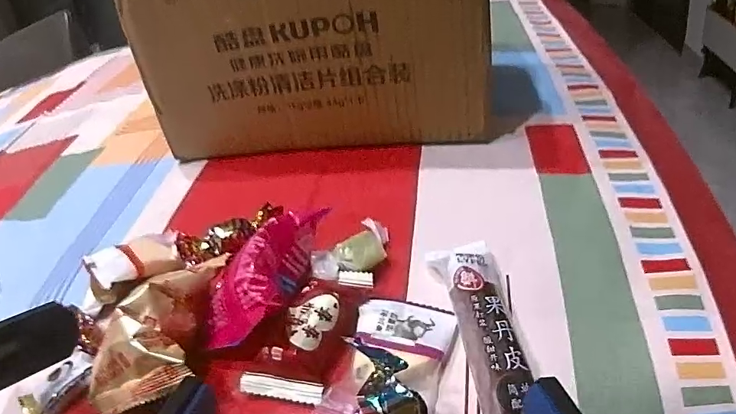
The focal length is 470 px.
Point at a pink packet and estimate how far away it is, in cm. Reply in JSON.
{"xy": [267, 270], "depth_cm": 18.9}
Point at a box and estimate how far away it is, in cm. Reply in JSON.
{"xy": [330, 28], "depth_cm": 25.1}
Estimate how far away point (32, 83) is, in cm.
75.3
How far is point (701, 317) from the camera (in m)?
0.18
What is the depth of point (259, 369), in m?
0.19
